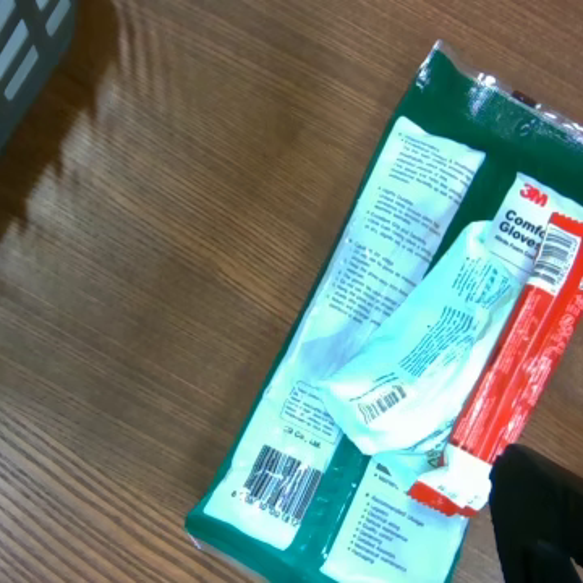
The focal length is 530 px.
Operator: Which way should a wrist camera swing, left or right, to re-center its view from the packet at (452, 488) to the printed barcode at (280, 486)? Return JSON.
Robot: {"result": "left"}
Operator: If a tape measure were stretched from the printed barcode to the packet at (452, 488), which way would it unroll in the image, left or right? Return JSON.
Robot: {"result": "right"}
